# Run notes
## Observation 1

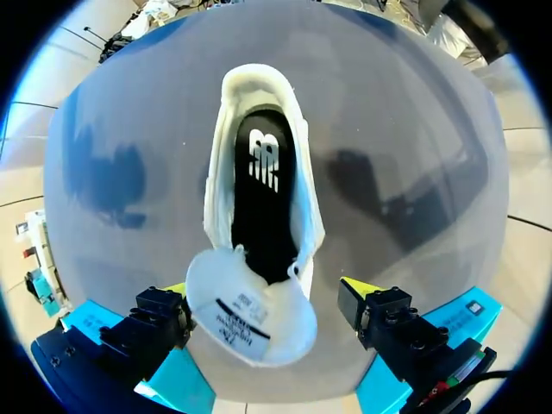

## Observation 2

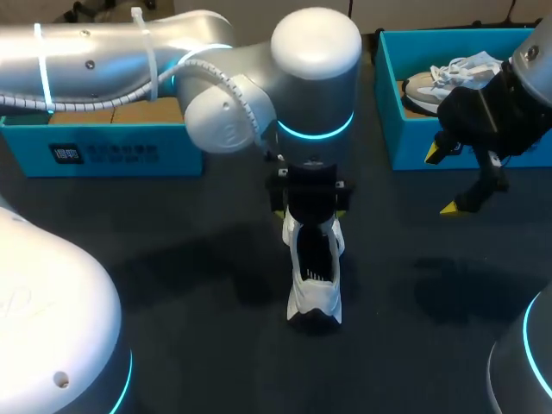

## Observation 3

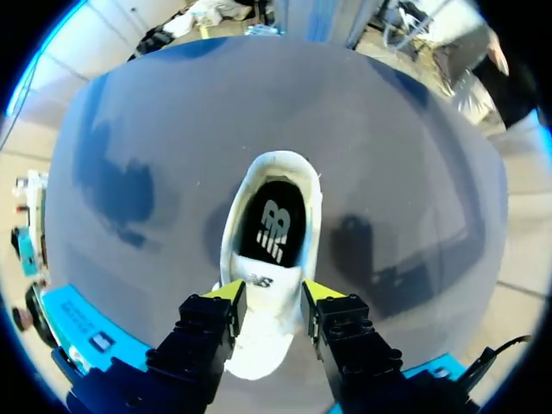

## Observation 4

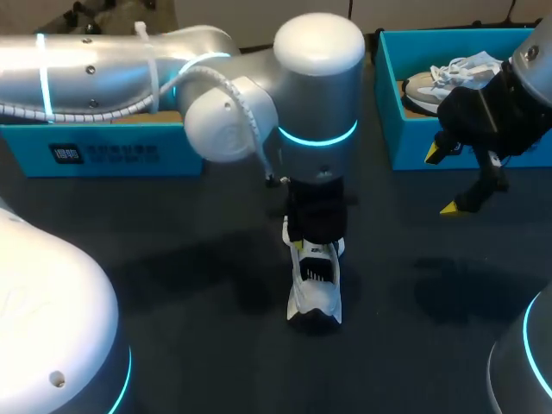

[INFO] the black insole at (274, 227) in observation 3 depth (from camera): 180 millimeters
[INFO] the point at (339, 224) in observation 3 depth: 220 millimeters
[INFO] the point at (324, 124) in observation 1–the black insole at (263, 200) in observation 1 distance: 123 millimeters
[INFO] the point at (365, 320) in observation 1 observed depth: 68 millimeters
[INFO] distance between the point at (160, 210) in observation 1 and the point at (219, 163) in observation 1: 154 millimeters
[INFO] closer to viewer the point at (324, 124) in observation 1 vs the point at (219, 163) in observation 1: the point at (219, 163) in observation 1
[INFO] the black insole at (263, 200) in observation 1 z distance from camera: 177 millimeters
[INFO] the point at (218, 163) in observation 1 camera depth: 131 millimeters
